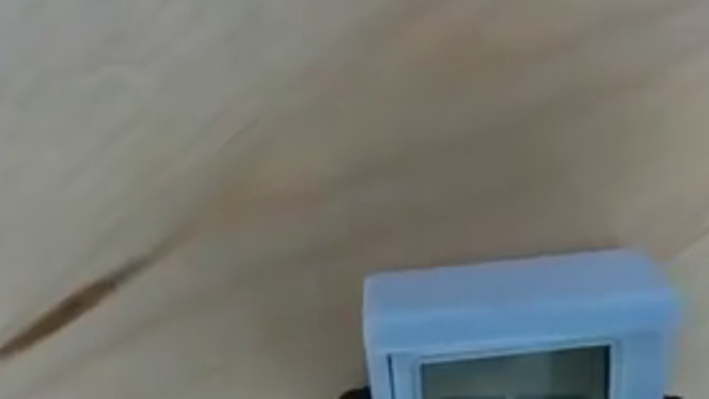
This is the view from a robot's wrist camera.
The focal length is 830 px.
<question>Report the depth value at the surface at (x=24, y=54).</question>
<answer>91 mm</answer>
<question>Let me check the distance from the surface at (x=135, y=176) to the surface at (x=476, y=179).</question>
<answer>38 mm</answer>
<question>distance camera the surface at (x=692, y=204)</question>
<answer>93 mm</answer>
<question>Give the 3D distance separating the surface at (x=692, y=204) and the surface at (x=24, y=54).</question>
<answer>75 mm</answer>
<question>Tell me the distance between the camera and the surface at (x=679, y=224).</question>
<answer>94 mm</answer>
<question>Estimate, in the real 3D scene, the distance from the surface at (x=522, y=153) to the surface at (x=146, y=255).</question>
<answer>44 mm</answer>
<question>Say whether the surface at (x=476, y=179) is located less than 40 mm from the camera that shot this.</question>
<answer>no</answer>
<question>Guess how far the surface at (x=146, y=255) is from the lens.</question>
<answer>97 mm</answer>
